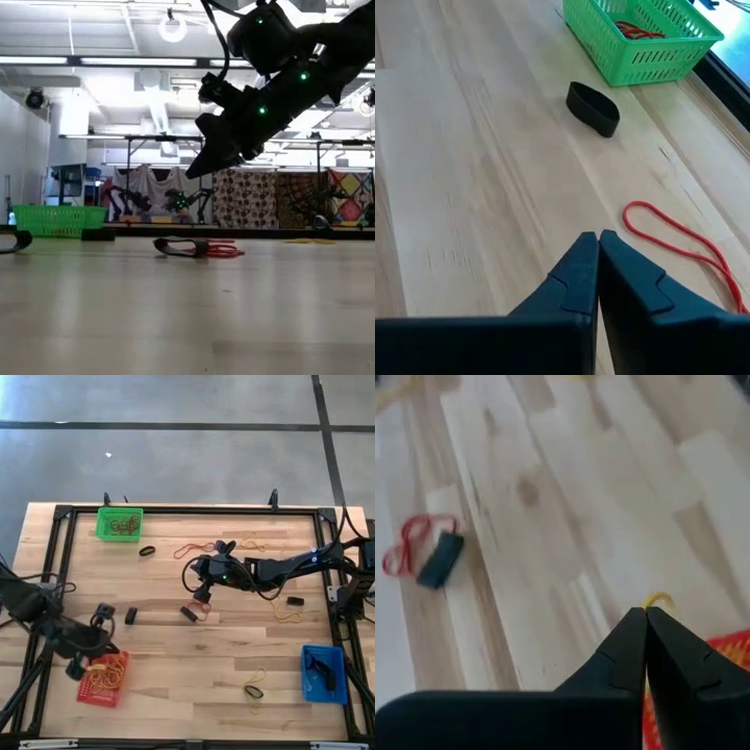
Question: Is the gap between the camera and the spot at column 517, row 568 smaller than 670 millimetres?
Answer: yes

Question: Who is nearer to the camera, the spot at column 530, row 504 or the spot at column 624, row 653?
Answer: the spot at column 624, row 653

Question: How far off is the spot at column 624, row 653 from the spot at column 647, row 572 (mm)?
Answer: 228 millimetres

